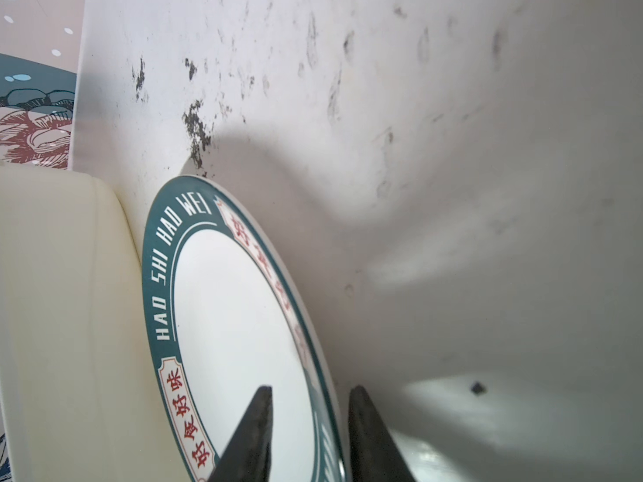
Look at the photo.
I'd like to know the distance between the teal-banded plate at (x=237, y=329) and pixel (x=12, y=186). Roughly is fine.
8 inches.
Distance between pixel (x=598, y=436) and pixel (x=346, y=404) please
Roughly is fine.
3 inches.
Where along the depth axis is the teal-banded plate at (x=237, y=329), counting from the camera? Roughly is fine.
6 inches.
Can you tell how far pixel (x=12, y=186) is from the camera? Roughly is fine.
8 inches.
